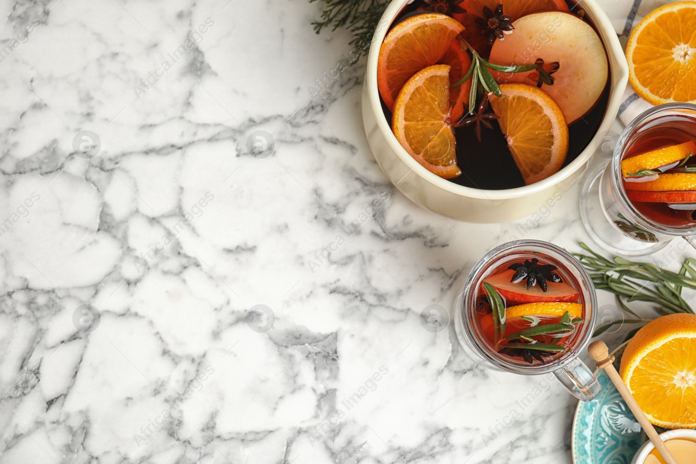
true distance the glass mug with handle @ <530, 314> to the orange slice @ <426, 120> ... 135 mm
the glass mug handle @ <578, 380> / the apple slice @ <560, 50> distance ... 204 mm
distance from camera to the apple slice @ <560, 50> ... 439 mm
dist the spot at pixel <328, 193> to the spot at pixel <335, 370> ... 126 mm
the glass mug with handle @ <530, 314> range from camera ... 447 mm
the spot at pixel <134, 127> depth estimate ... 523 mm
the orange slice @ <426, 120> distance to camera ... 450 mm
